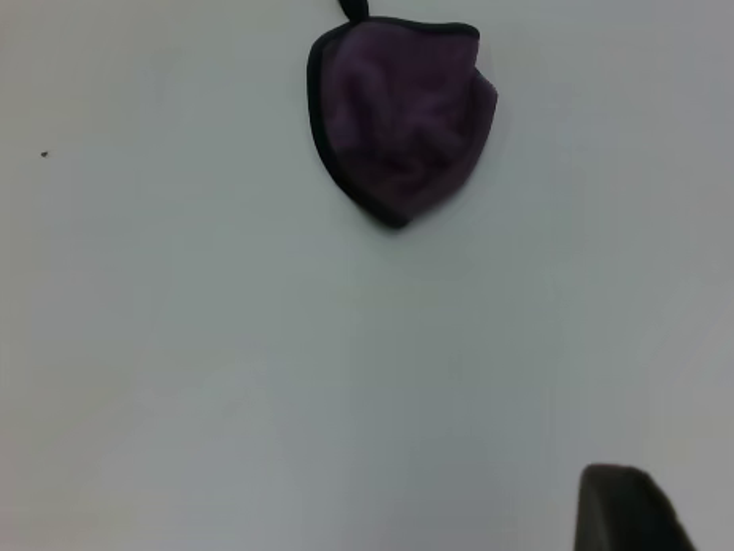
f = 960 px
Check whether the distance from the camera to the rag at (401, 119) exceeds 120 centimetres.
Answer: No.
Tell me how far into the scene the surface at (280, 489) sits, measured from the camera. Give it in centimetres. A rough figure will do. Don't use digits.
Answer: Forty-eight centimetres.
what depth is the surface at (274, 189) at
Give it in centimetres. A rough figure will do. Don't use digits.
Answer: Fifty-seven centimetres.
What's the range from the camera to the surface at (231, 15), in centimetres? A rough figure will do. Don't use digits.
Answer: Sixty-five centimetres.
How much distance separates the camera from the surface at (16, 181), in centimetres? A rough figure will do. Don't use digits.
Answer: Fifty-six centimetres.
